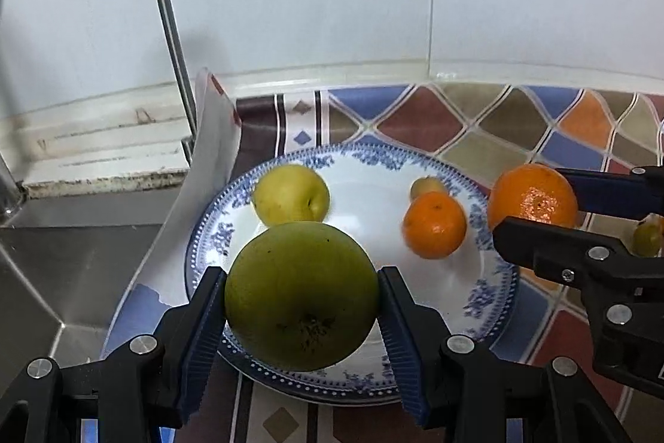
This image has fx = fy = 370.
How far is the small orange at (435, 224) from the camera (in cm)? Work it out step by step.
Real size ≈ 4.2 cm
Edges: (415, 254), (453, 198)
Size in pixels = √((453 − 415)² + (254 − 198)²) = 68 px
Depth = focal length × real size / size in pixels = 370 × 4.2 / 68 = 22.9 cm
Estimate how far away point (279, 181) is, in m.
0.232
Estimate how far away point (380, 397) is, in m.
0.147
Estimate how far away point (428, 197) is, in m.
0.222
